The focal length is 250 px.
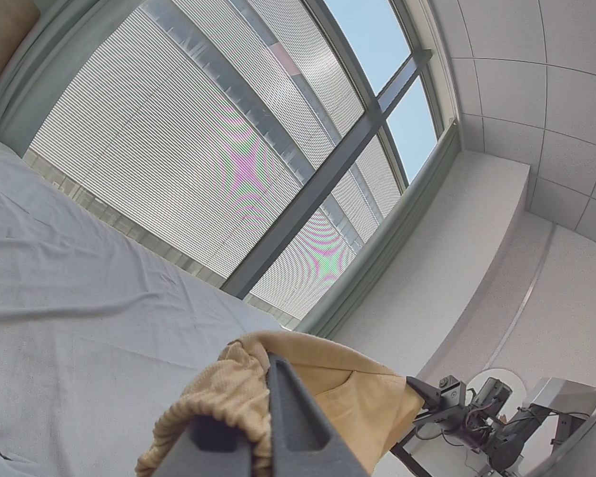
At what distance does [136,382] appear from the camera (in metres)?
0.372

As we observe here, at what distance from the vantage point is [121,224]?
3.216ft

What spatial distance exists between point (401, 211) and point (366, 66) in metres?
1.203

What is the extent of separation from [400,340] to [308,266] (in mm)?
1002

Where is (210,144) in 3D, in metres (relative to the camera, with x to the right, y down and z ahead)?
(-0.430, -0.477, 1.138)

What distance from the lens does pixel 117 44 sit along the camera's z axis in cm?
67.4

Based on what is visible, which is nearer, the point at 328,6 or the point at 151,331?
the point at 151,331

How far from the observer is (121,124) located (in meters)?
0.825

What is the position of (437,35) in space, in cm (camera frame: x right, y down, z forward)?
(123.5, -163.2, 156.6)

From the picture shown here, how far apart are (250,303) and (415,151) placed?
2086mm

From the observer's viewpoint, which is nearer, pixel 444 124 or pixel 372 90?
pixel 372 90

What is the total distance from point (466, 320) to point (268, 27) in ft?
9.726

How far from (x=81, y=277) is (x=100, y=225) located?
1.340 ft

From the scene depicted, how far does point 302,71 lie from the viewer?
130.6cm

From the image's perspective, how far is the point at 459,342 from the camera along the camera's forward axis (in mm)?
2313

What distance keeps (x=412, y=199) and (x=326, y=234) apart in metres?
0.931

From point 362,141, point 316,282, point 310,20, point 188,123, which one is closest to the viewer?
point 188,123

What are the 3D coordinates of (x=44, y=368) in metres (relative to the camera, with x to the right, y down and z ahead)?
(-0.372, 0.209, 0.226)

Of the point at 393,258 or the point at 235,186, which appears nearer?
the point at 235,186

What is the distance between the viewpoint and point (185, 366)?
0.539 meters

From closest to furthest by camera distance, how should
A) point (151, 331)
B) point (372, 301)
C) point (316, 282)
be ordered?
point (151, 331) < point (316, 282) < point (372, 301)

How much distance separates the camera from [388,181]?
214.5 cm

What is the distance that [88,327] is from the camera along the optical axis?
1.217ft
